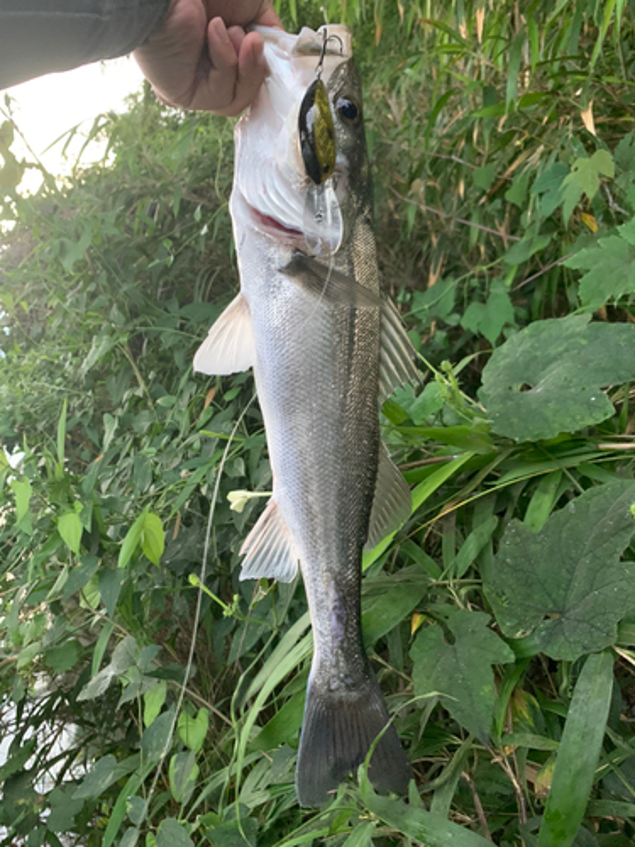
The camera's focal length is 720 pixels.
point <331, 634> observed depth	43.1 cm
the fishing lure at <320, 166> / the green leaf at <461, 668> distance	29.3 cm
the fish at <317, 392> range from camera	42.7 cm
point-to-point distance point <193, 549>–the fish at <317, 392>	27.2 cm
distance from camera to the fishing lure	38.1 cm
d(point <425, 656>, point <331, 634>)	5.8 cm
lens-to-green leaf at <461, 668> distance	41.6 cm
